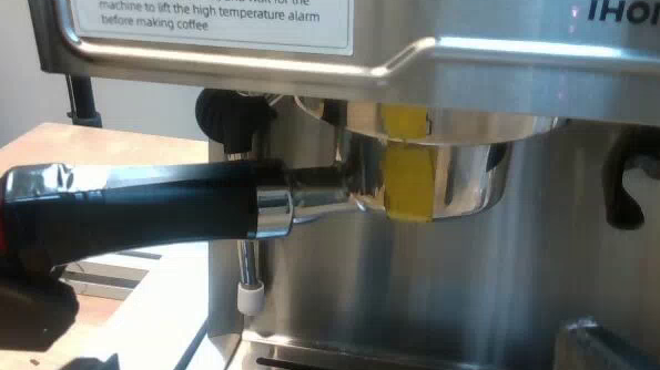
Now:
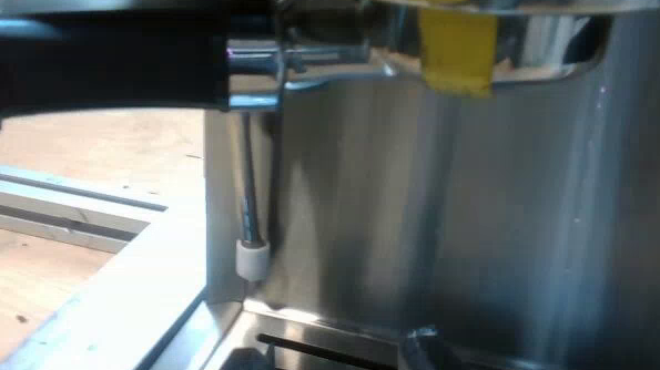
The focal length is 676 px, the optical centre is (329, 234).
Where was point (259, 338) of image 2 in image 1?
[258, 361]
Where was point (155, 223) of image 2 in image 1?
[154, 270]
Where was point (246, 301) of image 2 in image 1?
[244, 333]
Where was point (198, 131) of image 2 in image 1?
hidden
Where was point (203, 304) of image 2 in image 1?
[206, 337]
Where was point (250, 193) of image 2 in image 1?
[247, 246]
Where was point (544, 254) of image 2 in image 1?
[477, 280]
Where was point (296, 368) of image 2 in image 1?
out of view
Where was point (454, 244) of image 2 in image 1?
[410, 276]
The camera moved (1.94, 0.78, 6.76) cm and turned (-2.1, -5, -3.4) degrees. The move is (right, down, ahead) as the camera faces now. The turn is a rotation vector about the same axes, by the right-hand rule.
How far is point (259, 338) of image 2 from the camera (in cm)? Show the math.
Same point in image 1: (258, 361)
Lens distortion: small
Corrected for the turn = (258, 361) rotated by (2.1, 5, 3.4) degrees = (311, 332)
Shift in x = 311 - 259 = 52 px
Pixels from centre = 311 - 329 = -18 px
Depth = (focal length * move right - pixels from centre * move ahead) / shift = (676 * 1.94 - (-18) * 6.76) / 52 = (1311.44 - (-121.68)) / 52 = 1433.12 / 52 = 27.6 cm
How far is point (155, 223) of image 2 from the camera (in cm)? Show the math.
Same point in image 1: (154, 270)
Lens distortion: small
Corrected for the turn = (154, 270) rotated by (2.1, 5, 3.4) degrees = (215, 236)
Shift in x = 215 - 155 = 60 px
Pixels from centre = 215 - 329 = -114 px
Depth = (focal length * move right - pixels from centre * move ahead) / shift = (676 * 1.94 - (-114) * 6.76) / 60 = (1311.44 - (-770.64)) / 60 = 2082.08 / 60 = 34.7 cm
